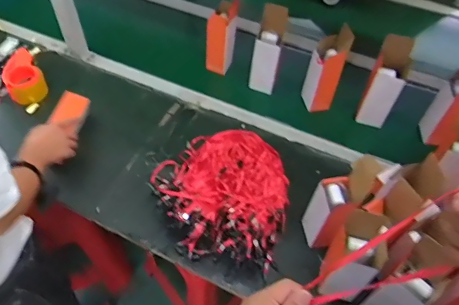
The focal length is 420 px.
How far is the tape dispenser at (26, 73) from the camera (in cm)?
118.3
